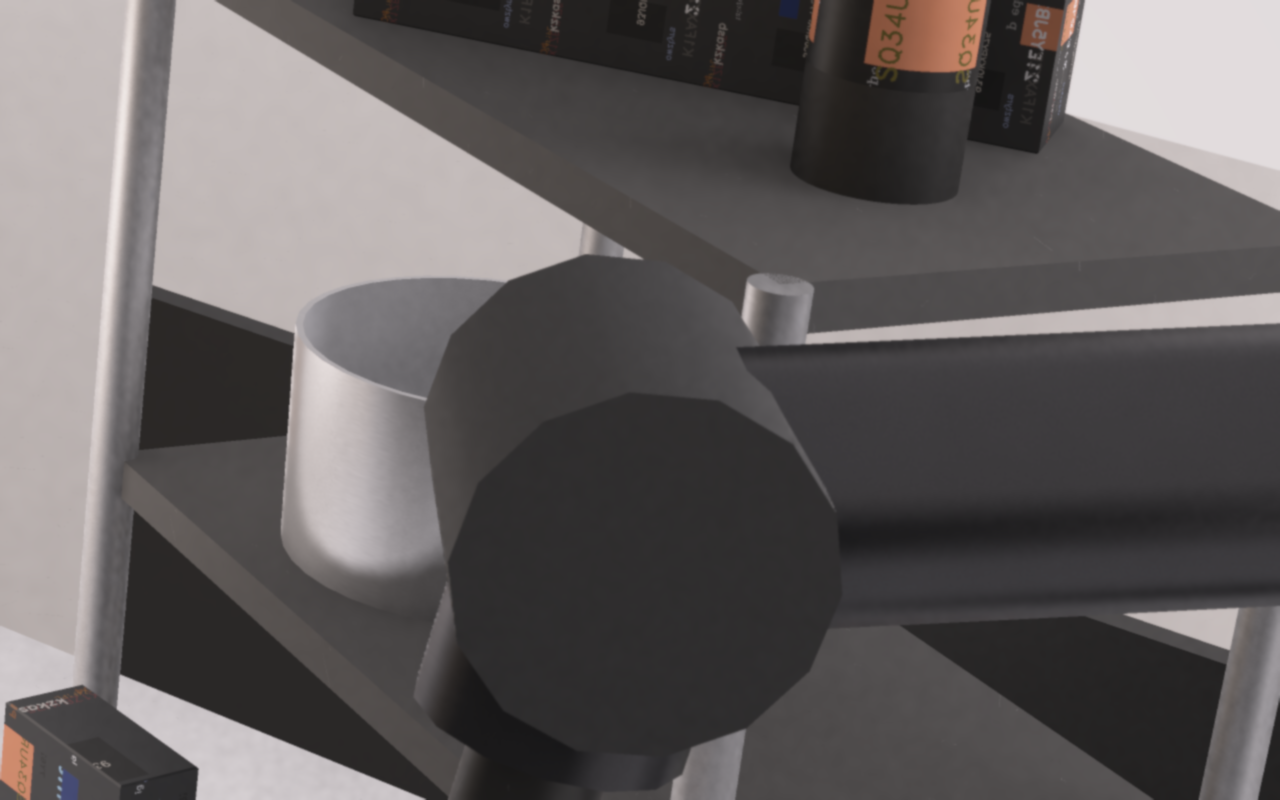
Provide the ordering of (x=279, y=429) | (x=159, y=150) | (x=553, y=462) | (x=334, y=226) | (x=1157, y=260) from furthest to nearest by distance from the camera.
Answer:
(x=334, y=226) → (x=279, y=429) → (x=159, y=150) → (x=1157, y=260) → (x=553, y=462)

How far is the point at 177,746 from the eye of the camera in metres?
1.80

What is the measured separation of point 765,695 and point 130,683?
3.406 feet

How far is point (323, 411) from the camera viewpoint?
53.68 inches

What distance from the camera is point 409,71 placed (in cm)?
123.8

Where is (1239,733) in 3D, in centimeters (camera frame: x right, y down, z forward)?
(22.2, 12.3, 123.8)

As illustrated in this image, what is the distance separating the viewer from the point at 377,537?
135.8cm

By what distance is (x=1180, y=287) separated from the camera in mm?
1146

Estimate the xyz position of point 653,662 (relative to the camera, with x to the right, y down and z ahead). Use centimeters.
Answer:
(0.4, 6.8, 87.1)

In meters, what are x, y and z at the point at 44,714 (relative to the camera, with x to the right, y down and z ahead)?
(-0.247, 0.130, 1.385)

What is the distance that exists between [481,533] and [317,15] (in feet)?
1.60

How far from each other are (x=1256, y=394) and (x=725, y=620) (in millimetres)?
156

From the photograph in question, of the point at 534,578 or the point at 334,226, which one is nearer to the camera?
the point at 534,578

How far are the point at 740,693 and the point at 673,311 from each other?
107 mm

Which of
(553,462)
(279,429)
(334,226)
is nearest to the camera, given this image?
(553,462)

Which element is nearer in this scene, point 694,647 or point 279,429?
point 694,647

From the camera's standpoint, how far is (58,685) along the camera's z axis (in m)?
1.85

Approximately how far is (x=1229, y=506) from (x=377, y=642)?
524 millimetres

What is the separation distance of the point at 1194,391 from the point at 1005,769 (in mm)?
435

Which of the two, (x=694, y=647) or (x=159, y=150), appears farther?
(x=159, y=150)

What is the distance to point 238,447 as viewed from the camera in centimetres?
151.5

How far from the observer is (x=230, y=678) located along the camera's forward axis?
2196mm

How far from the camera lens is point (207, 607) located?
2.19 m
